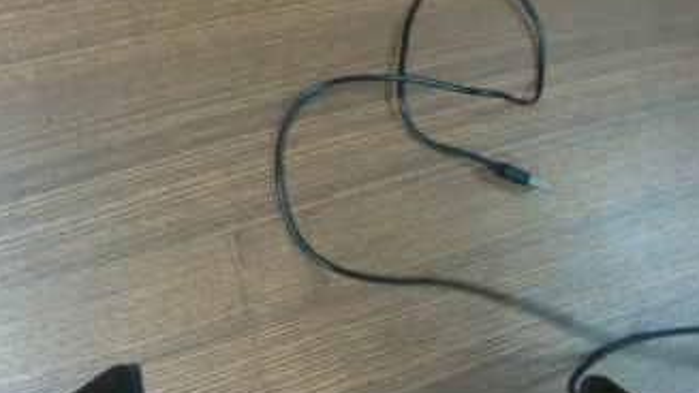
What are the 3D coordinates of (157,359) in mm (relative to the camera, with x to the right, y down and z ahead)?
(-91, 77, 335)

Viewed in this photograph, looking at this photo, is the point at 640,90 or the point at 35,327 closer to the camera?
the point at 35,327

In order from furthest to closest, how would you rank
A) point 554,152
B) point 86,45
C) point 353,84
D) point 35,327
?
point 554,152
point 353,84
point 86,45
point 35,327

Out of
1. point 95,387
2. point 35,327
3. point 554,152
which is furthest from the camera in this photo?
point 554,152

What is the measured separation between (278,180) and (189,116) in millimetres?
57

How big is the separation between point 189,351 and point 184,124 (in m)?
0.113

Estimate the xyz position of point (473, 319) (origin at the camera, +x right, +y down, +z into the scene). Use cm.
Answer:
(6.7, 6.6, 37.8)

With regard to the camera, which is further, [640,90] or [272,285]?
[640,90]

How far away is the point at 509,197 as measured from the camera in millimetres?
395

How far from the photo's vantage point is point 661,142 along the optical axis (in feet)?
1.405

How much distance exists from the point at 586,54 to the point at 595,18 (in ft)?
0.088

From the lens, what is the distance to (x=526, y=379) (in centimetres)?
38.0

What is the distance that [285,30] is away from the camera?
0.378 metres

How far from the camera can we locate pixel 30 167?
33.5cm

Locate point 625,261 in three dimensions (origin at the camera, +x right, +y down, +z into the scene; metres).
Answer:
(0.163, 0.038, 0.407)

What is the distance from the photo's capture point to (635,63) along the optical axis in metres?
0.434

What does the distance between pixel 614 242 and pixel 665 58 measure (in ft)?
0.429

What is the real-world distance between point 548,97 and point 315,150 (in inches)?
5.85

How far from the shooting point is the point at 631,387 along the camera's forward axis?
1.295 ft

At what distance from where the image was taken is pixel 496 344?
1.243 feet

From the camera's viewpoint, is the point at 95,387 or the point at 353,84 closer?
the point at 95,387

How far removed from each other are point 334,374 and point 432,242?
0.087m

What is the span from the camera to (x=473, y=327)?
377 millimetres
